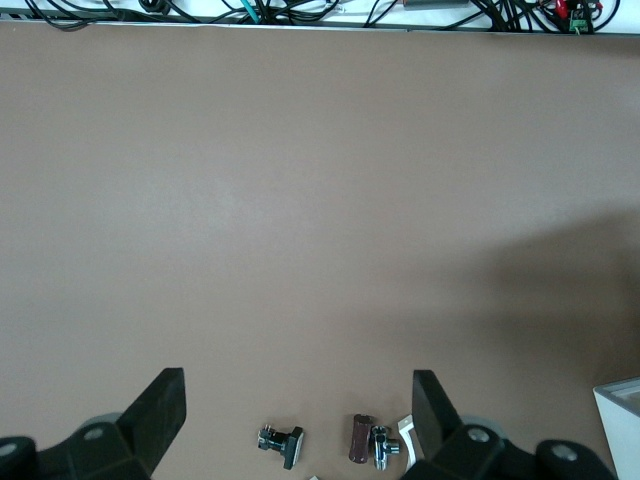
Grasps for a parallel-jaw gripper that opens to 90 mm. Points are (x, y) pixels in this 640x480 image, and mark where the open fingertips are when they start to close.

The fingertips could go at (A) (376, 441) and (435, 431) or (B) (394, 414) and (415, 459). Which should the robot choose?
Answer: B

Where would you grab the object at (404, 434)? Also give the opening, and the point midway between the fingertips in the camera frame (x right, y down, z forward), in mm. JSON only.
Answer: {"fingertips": [[402, 411], [410, 460]], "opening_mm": 76, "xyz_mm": [125, 288, 579]}

